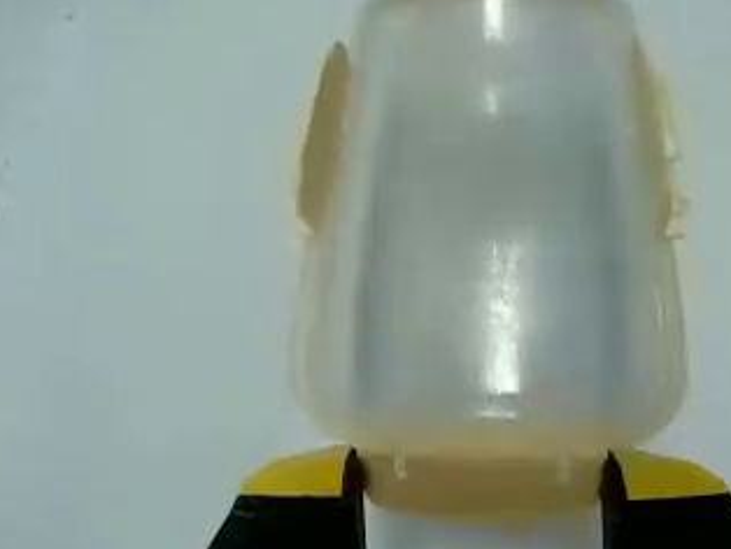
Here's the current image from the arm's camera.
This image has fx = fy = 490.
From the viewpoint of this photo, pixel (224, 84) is 27.9 centimeters away.
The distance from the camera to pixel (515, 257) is 17.5 centimeters.
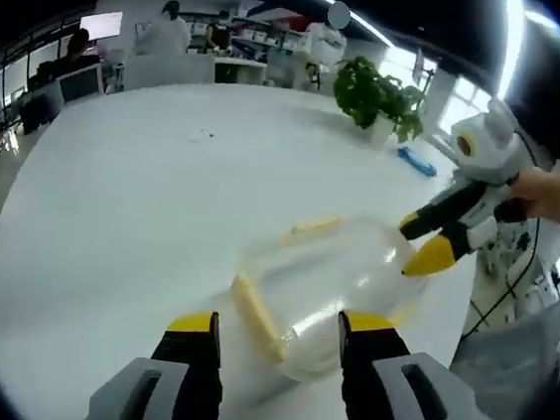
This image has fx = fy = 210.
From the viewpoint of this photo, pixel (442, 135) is 323.6 centimeters away.
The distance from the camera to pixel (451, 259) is 13.3 centimeters.
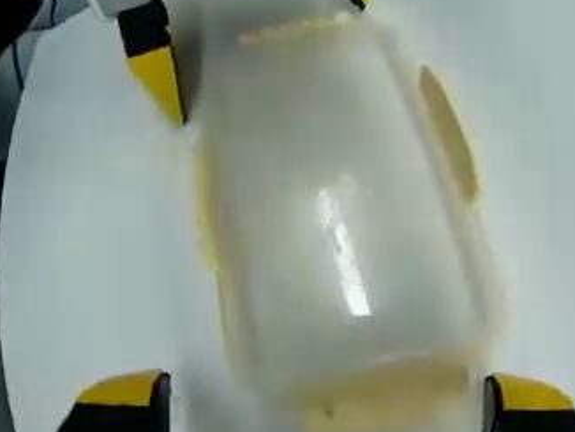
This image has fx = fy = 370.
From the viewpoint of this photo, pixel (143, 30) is 14.7 centimeters away.
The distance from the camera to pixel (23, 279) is 18.3 centimeters.
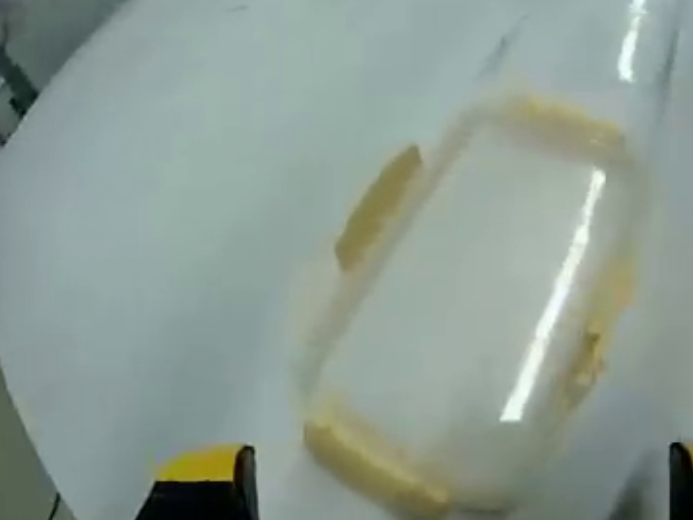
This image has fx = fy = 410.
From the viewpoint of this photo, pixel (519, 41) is 22.6 centimeters away.
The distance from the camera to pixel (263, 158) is 25.1 centimeters.
